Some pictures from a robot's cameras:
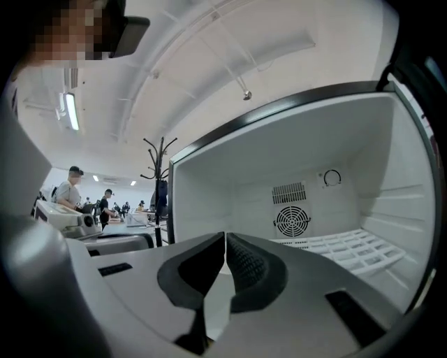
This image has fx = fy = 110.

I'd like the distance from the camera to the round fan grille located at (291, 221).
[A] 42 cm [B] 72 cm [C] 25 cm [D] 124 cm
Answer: [C] 25 cm
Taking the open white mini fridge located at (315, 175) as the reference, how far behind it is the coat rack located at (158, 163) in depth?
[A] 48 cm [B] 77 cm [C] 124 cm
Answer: [B] 77 cm
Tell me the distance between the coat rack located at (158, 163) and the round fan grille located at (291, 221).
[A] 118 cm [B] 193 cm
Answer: [A] 118 cm
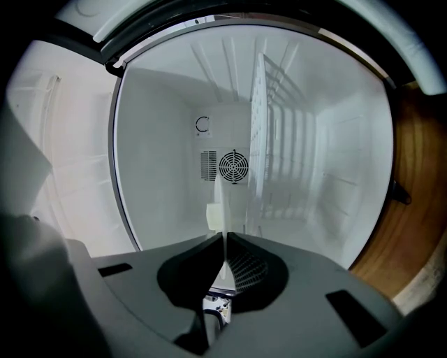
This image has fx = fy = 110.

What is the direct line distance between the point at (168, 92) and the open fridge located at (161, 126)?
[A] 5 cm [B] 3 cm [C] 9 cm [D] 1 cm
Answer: [C] 9 cm
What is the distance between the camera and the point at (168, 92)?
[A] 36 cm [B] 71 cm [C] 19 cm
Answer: [C] 19 cm
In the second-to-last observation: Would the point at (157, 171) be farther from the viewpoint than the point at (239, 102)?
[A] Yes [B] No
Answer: [B] No
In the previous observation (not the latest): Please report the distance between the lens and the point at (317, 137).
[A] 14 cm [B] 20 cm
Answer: [A] 14 cm
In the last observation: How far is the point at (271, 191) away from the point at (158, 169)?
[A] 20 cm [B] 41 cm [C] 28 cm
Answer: [C] 28 cm
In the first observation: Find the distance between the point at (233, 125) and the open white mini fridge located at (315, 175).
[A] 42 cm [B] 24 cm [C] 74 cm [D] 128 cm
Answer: [B] 24 cm
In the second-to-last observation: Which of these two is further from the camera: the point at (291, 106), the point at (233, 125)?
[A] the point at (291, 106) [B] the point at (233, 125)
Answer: [B] the point at (233, 125)
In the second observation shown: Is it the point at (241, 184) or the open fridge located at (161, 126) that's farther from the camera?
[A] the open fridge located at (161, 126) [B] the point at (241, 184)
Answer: [B] the point at (241, 184)
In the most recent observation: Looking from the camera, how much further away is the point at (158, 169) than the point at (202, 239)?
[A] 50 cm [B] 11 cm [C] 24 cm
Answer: [B] 11 cm
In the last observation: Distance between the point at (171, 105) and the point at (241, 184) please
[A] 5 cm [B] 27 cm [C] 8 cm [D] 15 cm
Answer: [B] 27 cm
